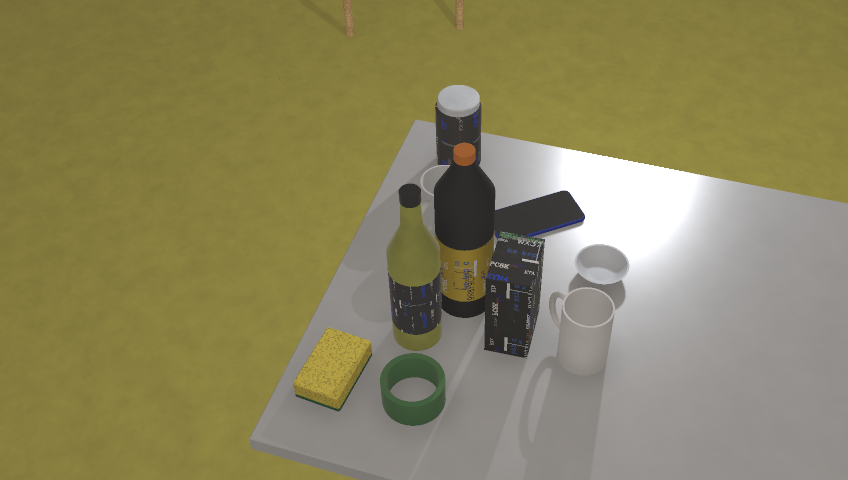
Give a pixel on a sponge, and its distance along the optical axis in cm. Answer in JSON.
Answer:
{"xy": [333, 369], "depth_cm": 149.8}

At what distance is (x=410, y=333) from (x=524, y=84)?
193.7 cm

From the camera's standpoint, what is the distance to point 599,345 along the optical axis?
1.47 m

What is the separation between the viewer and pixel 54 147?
3.18 metres

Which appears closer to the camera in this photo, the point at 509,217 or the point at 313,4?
the point at 509,217

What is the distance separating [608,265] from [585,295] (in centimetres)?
18.1

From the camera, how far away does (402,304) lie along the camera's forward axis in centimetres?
148.5

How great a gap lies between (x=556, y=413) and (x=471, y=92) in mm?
581

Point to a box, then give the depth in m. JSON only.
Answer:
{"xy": [513, 294], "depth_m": 1.443}

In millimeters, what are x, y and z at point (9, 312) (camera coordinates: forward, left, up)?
(2726, 1103, -193)

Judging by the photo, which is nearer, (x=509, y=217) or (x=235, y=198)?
(x=509, y=217)

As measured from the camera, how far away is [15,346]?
2.65m

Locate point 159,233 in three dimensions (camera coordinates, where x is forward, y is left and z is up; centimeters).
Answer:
(291.1, 75.1, 1.8)

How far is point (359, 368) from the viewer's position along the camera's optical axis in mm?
1515

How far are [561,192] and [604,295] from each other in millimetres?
338

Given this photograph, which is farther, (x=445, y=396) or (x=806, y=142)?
(x=806, y=142)

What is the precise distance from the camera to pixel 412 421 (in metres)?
1.46

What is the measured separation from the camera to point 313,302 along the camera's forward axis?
8.918 ft

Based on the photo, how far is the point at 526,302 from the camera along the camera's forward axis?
57.02 inches
